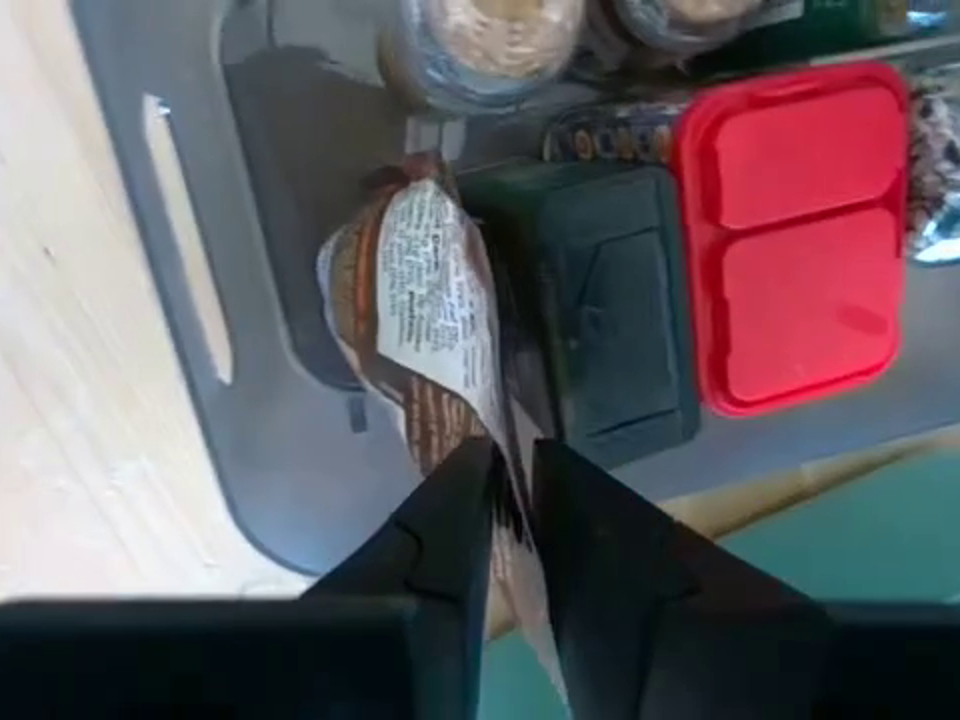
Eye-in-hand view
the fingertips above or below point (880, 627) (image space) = above
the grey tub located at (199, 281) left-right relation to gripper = left
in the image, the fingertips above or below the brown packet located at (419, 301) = below
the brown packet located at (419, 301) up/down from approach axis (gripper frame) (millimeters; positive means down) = -24
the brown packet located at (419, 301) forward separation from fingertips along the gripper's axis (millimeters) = 16
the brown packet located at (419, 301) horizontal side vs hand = left
